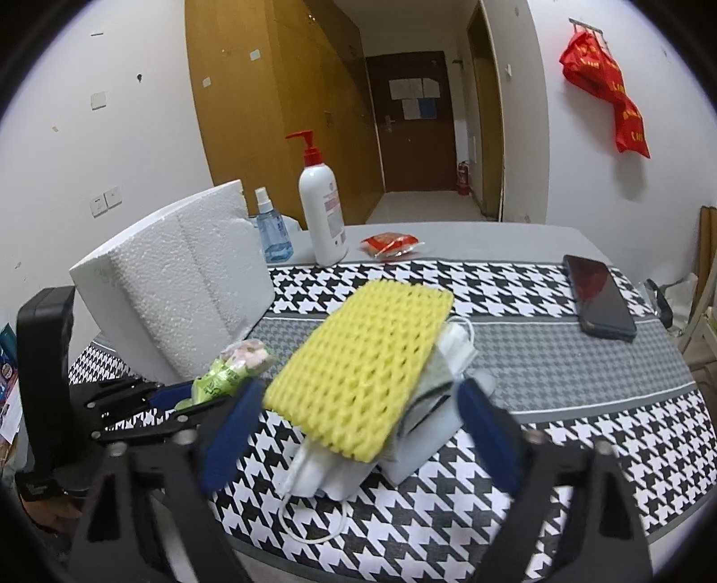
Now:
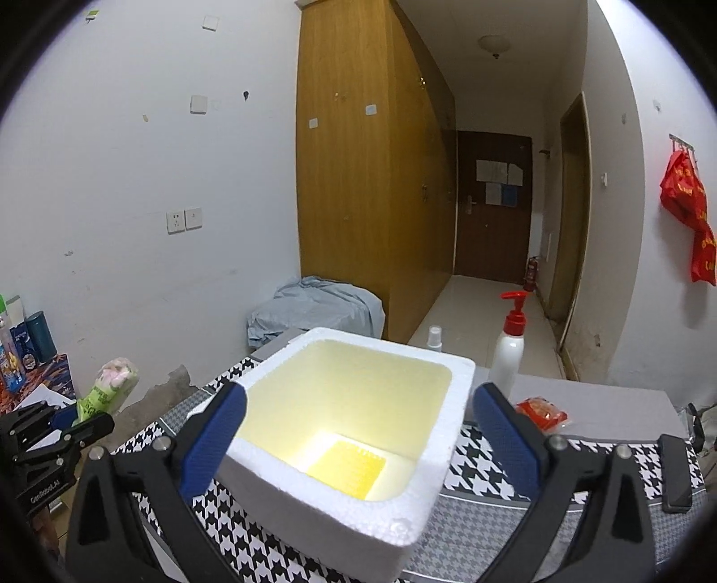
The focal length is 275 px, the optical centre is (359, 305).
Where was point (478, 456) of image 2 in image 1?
[312, 285]
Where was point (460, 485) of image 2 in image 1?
[287, 308]
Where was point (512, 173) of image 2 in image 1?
[427, 87]
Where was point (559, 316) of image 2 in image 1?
[495, 211]
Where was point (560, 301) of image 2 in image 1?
[494, 197]
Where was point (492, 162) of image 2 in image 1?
[405, 80]
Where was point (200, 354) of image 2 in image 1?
hidden
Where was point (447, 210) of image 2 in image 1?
[364, 132]
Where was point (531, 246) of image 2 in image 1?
[459, 152]
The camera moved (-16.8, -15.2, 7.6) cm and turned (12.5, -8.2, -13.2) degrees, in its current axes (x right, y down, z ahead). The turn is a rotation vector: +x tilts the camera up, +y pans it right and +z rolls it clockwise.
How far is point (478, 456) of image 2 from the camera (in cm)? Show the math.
In image 1: (312, 285)
Lens distortion: too large to triangulate
Depth ≈ 29.5 cm
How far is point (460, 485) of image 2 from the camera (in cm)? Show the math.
In image 1: (287, 308)
Lens distortion: too large to triangulate
Depth ≈ 26.0 cm
